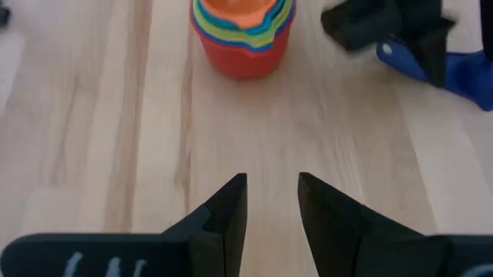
### What is the current distance between the fingertips and the red bowl at <240, 64>?
12.2 centimeters away.

